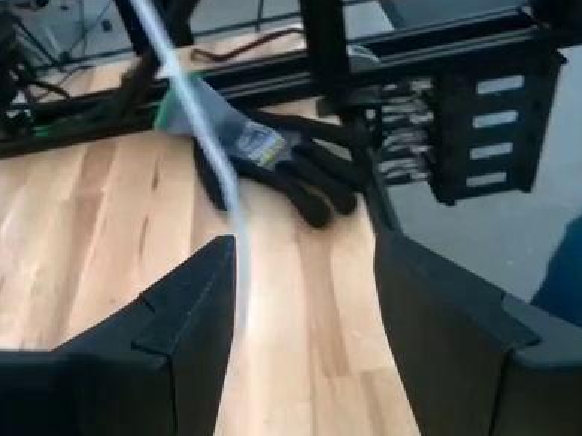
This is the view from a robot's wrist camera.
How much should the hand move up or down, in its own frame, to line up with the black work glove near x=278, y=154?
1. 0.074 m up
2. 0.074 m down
2
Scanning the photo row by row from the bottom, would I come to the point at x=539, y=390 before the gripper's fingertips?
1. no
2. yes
2
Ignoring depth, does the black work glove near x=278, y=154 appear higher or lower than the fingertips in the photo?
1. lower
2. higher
2
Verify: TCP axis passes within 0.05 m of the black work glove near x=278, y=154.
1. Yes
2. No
2
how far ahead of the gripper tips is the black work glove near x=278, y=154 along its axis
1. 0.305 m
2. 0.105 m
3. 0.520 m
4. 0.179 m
1
